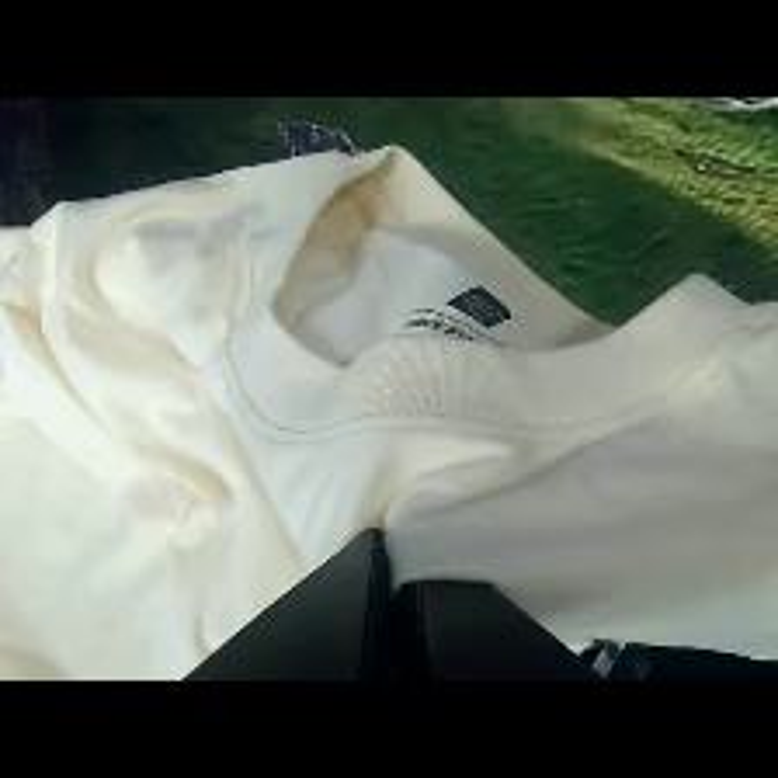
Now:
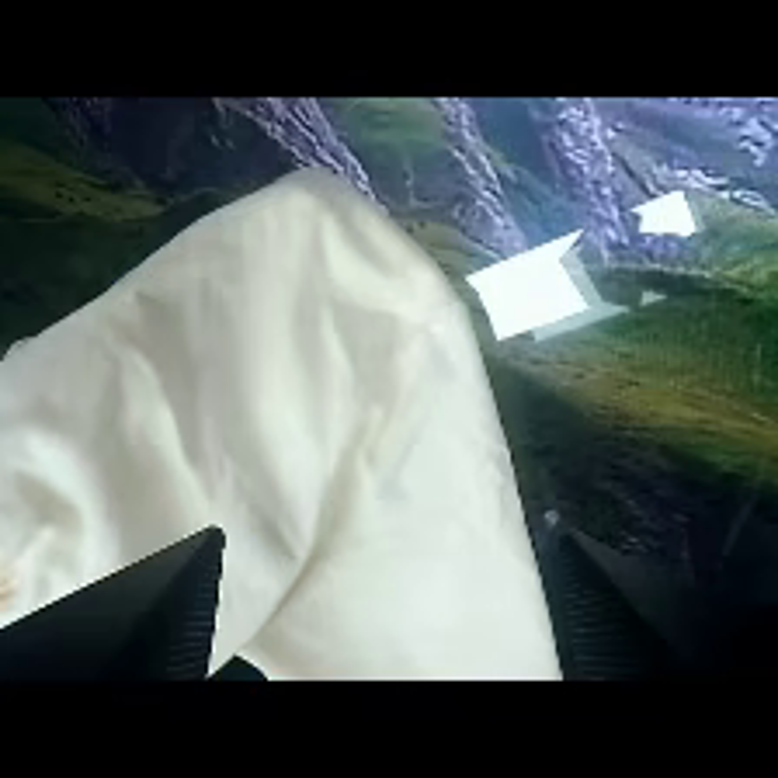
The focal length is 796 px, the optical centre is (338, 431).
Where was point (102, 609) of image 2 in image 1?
on the gripper
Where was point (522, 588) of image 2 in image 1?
out of view
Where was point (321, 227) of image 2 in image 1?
out of view
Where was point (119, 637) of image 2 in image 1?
on the gripper
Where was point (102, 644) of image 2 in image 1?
on the gripper
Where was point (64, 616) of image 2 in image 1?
on the gripper
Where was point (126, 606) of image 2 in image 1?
on the gripper
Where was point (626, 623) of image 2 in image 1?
on the gripper
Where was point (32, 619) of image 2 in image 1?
on the gripper
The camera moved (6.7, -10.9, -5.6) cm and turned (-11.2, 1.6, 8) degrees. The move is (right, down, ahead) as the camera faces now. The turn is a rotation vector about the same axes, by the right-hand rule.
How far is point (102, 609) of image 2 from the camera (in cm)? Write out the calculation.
Same point in image 1: it moves with the camera, so can't triangulate
Depth ≈ 12.0 cm
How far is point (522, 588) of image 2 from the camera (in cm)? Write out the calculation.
Same point in image 1: out of view, so can't triangulate
Depth ≈ 29.7 cm
